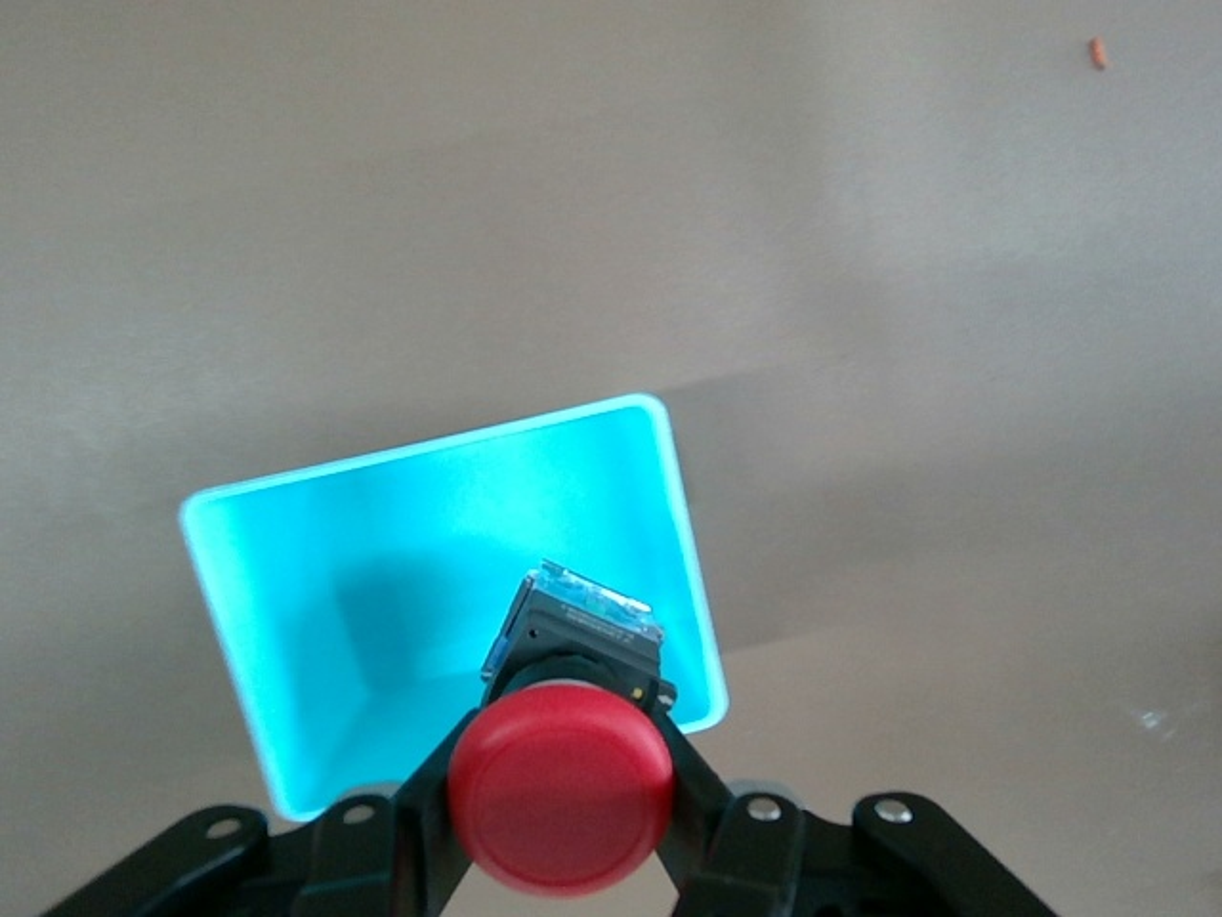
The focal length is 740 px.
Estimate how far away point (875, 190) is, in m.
0.281
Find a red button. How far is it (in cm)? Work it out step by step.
Pixel: (564, 788)
Edge pixels: (447, 789), (674, 789)
Size in pixels = 674 - 447 = 227 px
Actual size ≈ 3.9 cm
Depth = focal length × actual size / size in pixels = 740 × 3.9 / 227 = 12.7 cm
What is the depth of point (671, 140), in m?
0.274
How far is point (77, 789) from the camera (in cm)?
30.1
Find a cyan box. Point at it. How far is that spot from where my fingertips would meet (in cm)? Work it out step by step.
Where the fingertips would meet: pixel (570, 746), depth ≈ 16.4 cm
Cyan box: pixel (287, 572), depth ≈ 27.1 cm
Forward = object depth - fingertip depth = 27.1 - 16.4 = 10.7 cm
Right of the fingertips ≈ -11.1 cm
Down from the fingertips ≈ -2.4 cm
Total distance = √(forward² + right² + down²) = √(10.7² + (-11.1)² + (-2.4)²) = 15.6 cm
